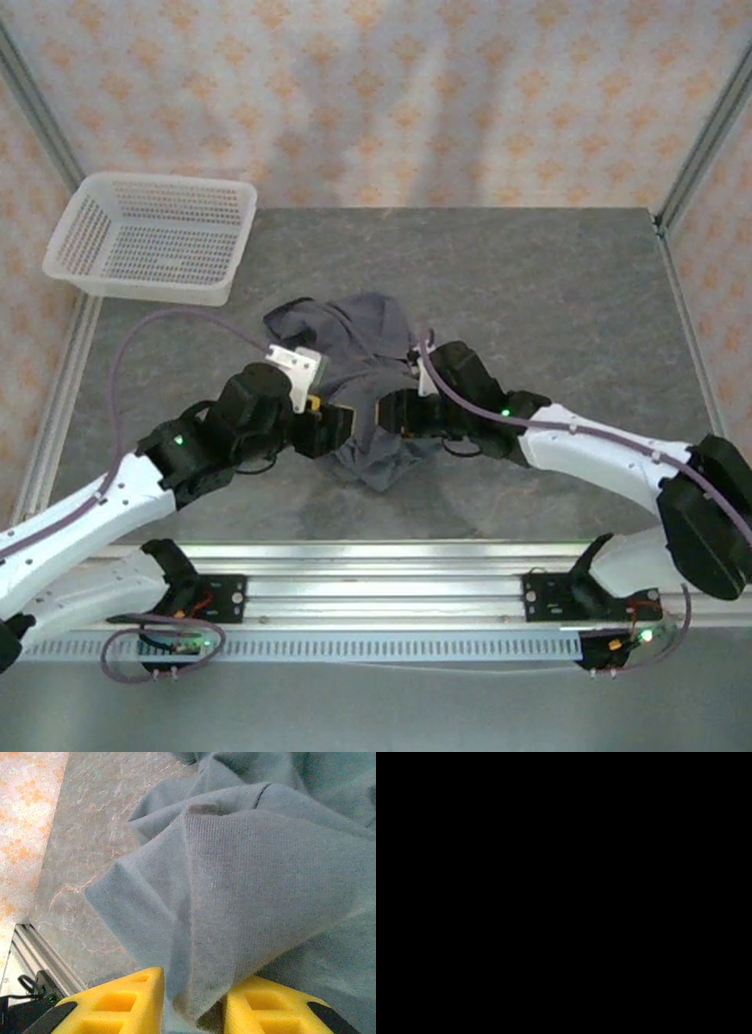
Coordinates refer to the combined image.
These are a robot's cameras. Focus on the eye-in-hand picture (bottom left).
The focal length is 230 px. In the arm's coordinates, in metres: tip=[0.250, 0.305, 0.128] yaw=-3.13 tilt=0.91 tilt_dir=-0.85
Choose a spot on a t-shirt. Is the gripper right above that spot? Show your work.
T-shirt: pixel (252, 869)
Going straight down, the gripper lands at: (283, 957)
Offset right in the picture ≈ 0.034 m (measured parallel to the ground, though from here the point appears left of the landing spot)
Offset up in the picture ≈ 0.037 m
Picture right, in the arm's axes = (cos(yaw), sin(yaw)) = (cos(-3.13), sin(-3.13)) = (-1.000, -0.012)
Picture up, in the arm's axes = (-sin(yaw), cos(yaw)) = (0.012, -1.000)
Move = offset right × picture right + offset up × picture up = 0.034 × (-1.000, -0.012) + 0.037 × (0.012, -1.000) = (-0.034, -0.037) m
Target = tip + move = (0.250, 0.305) + (-0.034, -0.037) = (0.216, 0.268) m
Length of the move = √((-0.034)² + (-0.037)²) = 0.050 m
Lined up (within 0.02 m)? 0.050 ≥ 0.02, so no
